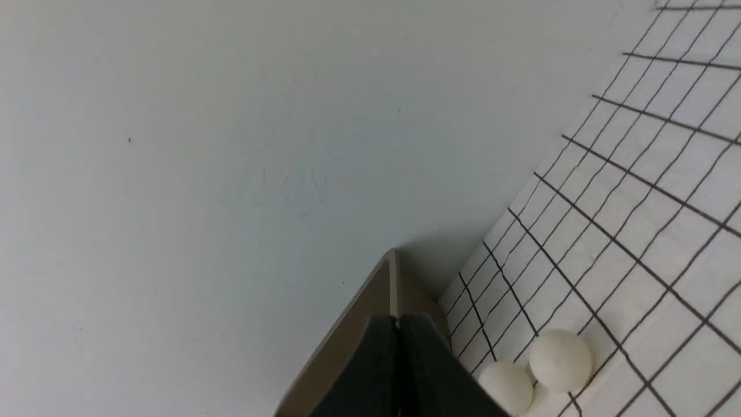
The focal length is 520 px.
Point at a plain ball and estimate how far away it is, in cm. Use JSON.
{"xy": [559, 349], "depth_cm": 36.0}
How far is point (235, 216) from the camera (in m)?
0.613
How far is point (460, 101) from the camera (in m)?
0.560
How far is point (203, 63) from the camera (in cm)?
54.0
